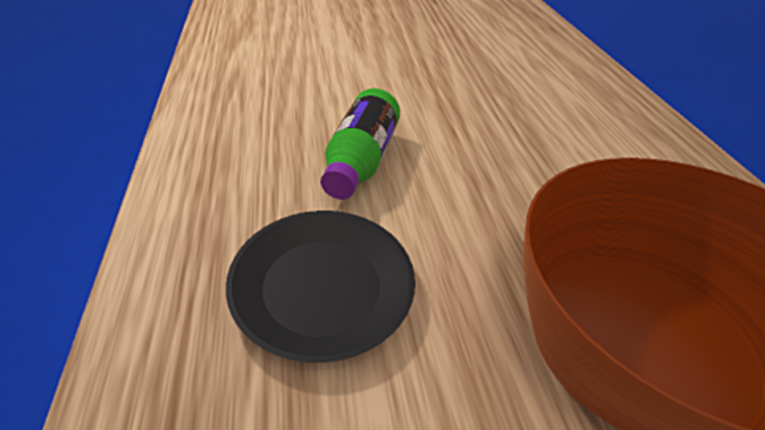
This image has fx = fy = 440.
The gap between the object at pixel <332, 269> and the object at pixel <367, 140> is 2 cm.
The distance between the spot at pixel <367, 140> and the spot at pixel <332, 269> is 12 cm.
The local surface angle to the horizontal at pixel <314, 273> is 0°.
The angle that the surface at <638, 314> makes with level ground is 0°.
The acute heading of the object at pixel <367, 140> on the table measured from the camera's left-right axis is 75°.
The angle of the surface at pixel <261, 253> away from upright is 61°.
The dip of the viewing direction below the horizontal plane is 44°.
